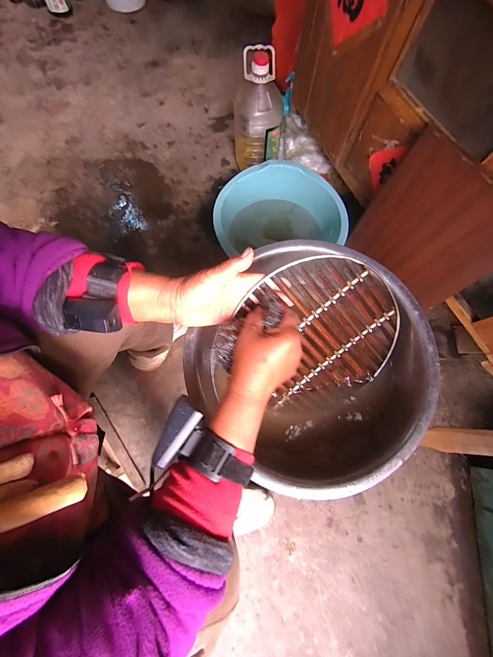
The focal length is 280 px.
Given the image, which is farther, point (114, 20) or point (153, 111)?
point (114, 20)

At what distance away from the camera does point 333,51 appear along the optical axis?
0.657m

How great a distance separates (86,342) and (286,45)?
122.6cm

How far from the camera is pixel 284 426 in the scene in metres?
0.456

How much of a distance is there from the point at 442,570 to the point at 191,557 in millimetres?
812

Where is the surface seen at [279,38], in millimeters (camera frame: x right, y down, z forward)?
(122, -1056, 978)

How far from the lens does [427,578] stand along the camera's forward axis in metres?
0.682

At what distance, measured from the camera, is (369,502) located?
2.367 feet

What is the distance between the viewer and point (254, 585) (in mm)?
672

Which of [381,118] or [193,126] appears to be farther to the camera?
[193,126]

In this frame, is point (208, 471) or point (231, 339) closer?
point (208, 471)

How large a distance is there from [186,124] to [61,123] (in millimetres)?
506

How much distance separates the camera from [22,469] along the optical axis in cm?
20.6

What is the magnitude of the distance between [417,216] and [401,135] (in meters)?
0.178

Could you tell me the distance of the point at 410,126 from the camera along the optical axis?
0.574 m

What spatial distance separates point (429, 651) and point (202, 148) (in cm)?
163.0

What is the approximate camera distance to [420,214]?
0.612 metres

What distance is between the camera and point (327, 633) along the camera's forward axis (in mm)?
652

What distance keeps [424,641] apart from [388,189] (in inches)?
41.23

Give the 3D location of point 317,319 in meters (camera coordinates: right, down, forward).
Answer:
(0.104, -0.015, 0.405)

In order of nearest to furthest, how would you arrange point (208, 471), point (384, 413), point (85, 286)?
1. point (208, 471)
2. point (85, 286)
3. point (384, 413)

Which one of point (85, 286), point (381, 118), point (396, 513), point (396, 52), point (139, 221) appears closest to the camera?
point (85, 286)

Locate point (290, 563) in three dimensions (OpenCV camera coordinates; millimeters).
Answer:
(108, 559, 683)
